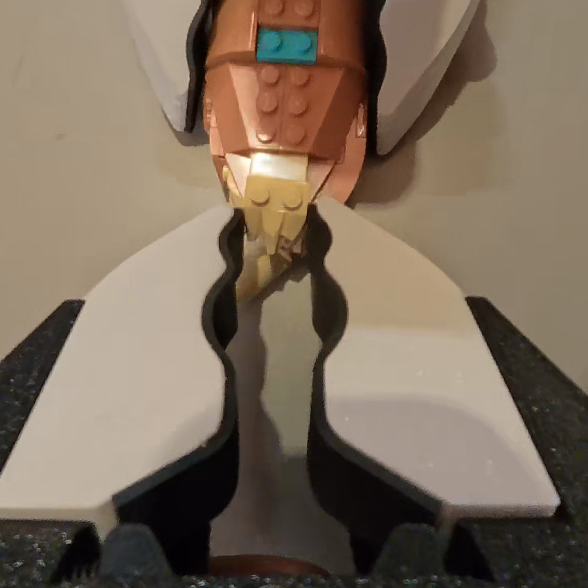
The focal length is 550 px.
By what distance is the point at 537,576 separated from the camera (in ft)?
0.198

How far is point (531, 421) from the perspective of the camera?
0.249 ft

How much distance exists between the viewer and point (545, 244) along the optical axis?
0.556ft

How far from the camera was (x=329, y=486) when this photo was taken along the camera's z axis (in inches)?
3.02

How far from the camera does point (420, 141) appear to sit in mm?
172

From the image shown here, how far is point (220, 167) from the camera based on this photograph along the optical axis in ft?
0.519

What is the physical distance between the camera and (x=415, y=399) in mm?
79

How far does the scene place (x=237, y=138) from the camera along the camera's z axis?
147mm

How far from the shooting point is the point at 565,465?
71mm
